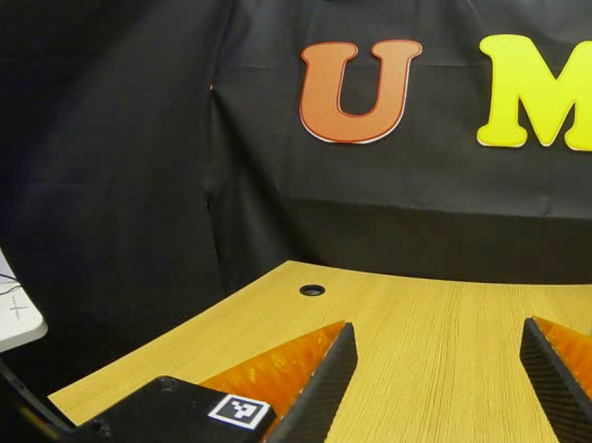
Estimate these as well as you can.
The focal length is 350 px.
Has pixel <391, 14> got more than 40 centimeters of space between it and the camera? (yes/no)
yes
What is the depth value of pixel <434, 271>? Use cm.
From the viewpoint of this photo, pixel <434, 271> is 71.5 centimeters away.
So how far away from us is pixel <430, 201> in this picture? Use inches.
Relative to the camera, pixel <430, 201> sits at a depth of 27.1 inches.
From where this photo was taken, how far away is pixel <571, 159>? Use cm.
The camera is separated from pixel <571, 159> by 52.7 centimeters.
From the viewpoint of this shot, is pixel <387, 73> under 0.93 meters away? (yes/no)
yes
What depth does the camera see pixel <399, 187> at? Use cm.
From the lens, pixel <399, 187> is about 71.7 centimeters away.
